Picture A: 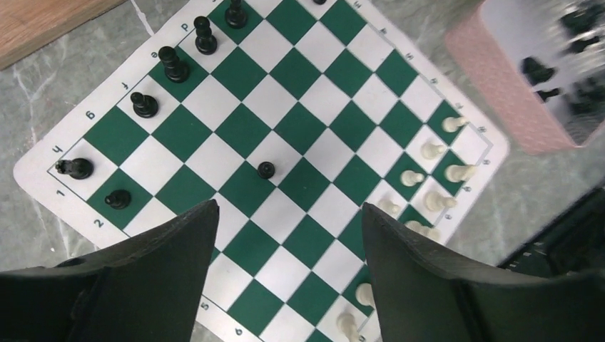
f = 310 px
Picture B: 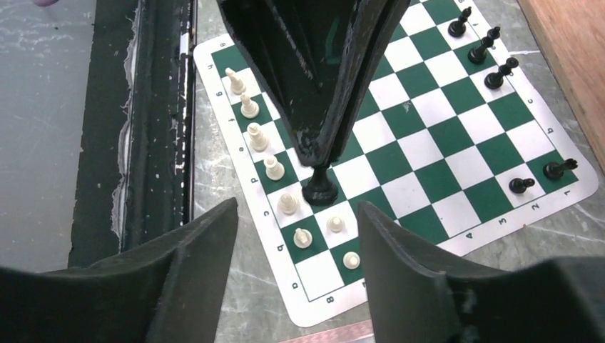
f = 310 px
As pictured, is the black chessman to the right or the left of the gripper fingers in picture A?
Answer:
Left.
